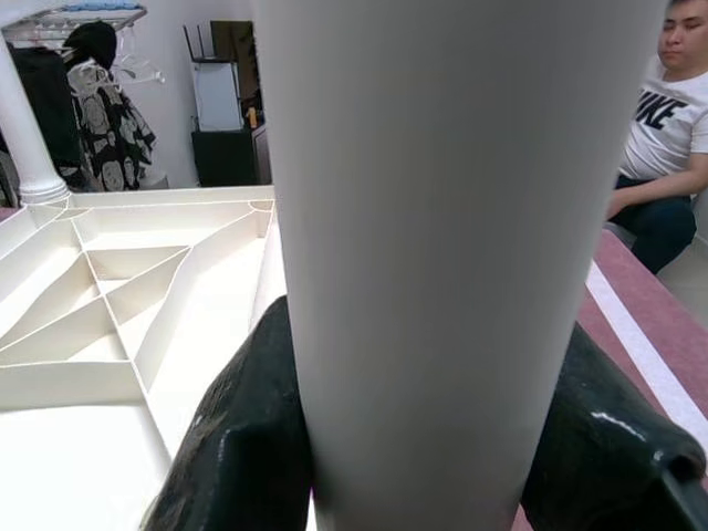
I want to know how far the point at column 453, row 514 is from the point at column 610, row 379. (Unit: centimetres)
Approximately 2.8 centimetres.

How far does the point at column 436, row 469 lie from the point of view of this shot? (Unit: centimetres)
Approximately 5.7 centimetres.

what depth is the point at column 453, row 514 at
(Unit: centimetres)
Approximately 6.0 centimetres.

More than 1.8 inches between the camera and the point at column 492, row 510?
Yes.

